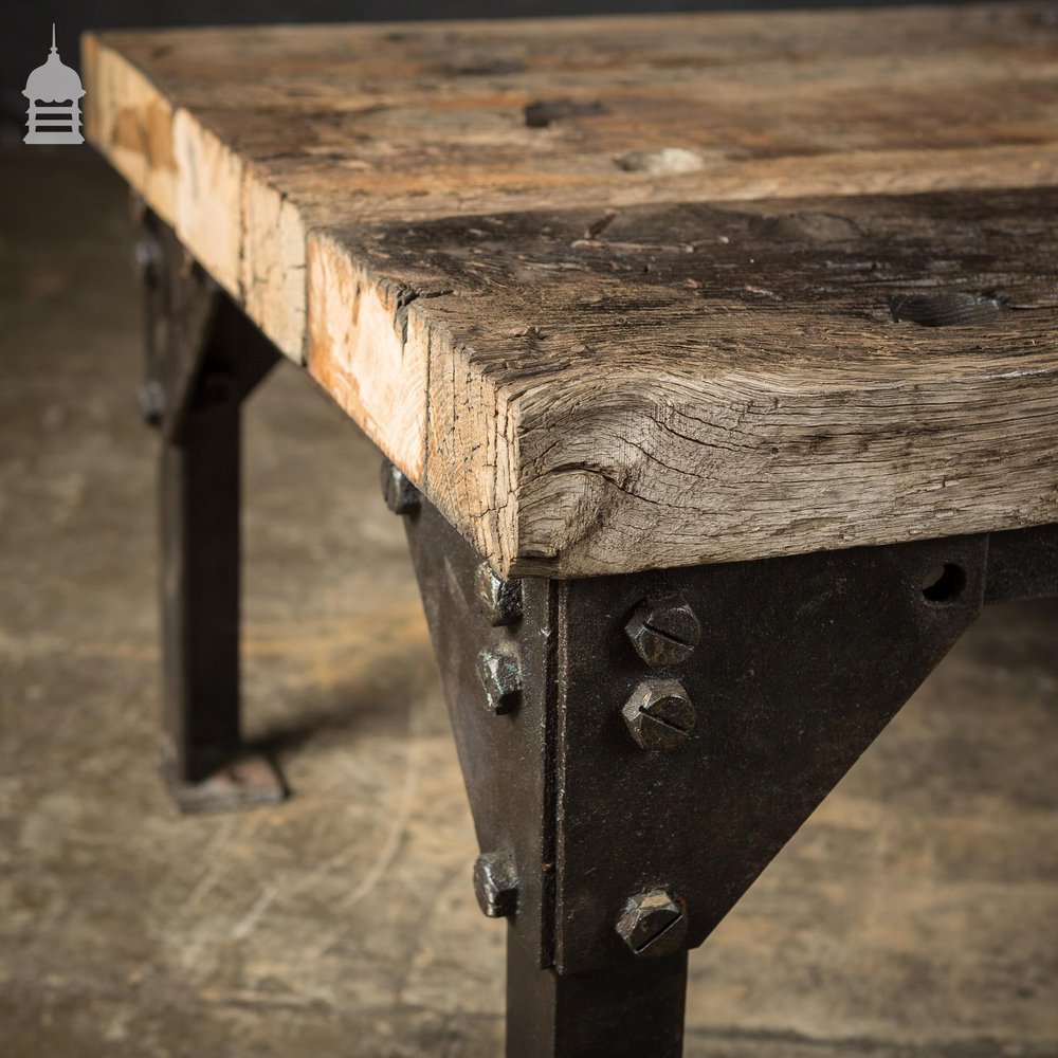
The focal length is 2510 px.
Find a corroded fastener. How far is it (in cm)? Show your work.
Pixel: (663, 630)
Edge pixels: (628, 638), (697, 620)
Size in pixels = √((697 − 628)² + (638 − 620)²) = 71 px
Real size ≈ 2.4 cm
Distance from the camera = focal length × real size ÷ size in pixels = 2510 × 2.4 ÷ 71 = 84.8 cm
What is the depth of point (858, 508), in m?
0.831
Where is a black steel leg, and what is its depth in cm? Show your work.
Pixel: (200, 526)
Edge pixels: (166, 230), (213, 805)
Size in pixels = √((213 − 166)² + (805 − 230)²) = 577 px
Real size ≈ 35.6 cm
Distance from the camera = focal length × real size ÷ size in pixels = 2510 × 35.6 ÷ 577 = 154.9 cm
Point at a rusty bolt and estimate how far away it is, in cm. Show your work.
Pixel: (659, 714)
Edge pixels: (650, 748), (669, 679)
Size in pixels = √((669 − 650)² + (748 − 679)²) = 72 px
Real size ≈ 2.4 cm
Distance from the camera = focal length × real size ÷ size in pixels = 2510 × 2.4 ÷ 72 = 83.7 cm
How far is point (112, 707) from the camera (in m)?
1.738
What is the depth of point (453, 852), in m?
1.538
